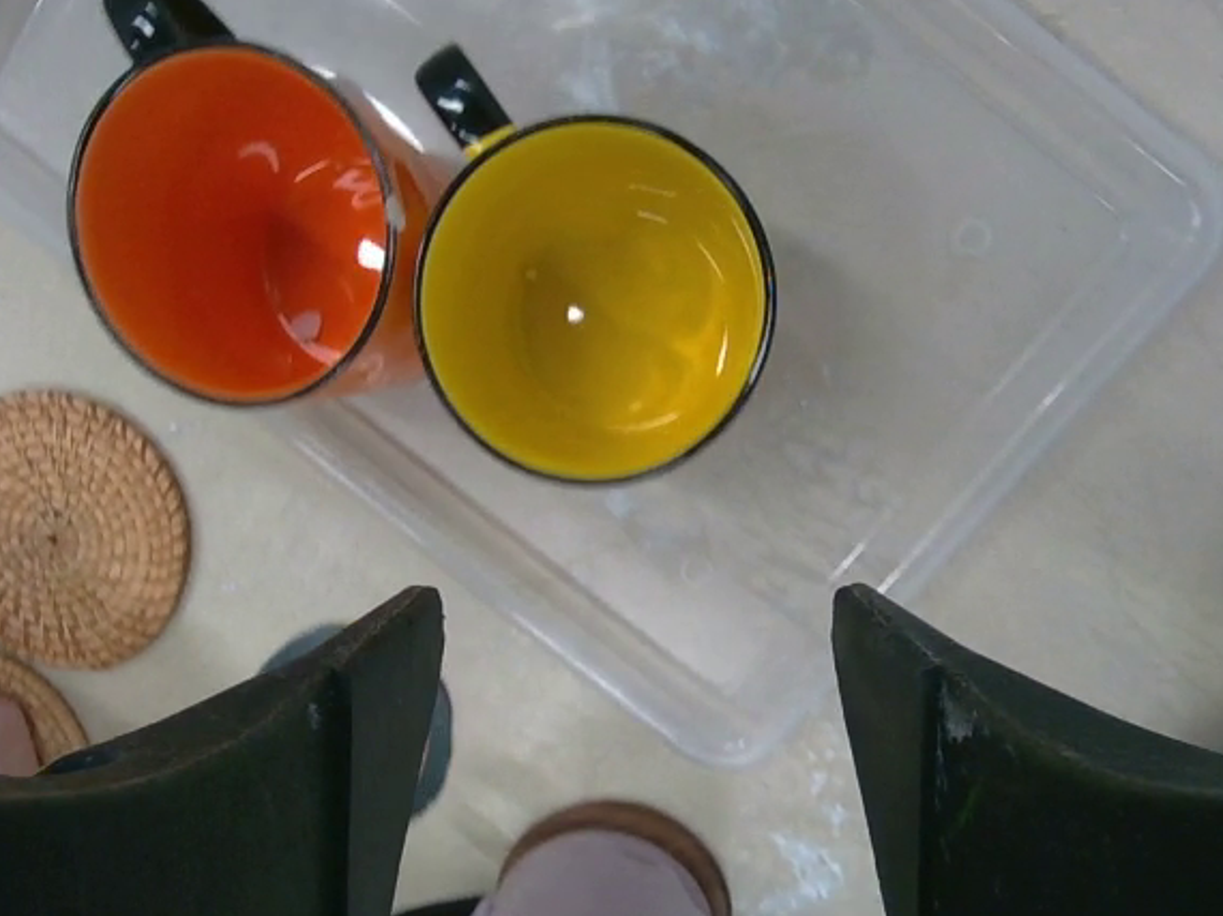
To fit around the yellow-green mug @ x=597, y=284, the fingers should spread 0.08 m.
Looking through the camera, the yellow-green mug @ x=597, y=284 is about 0.28 m away.
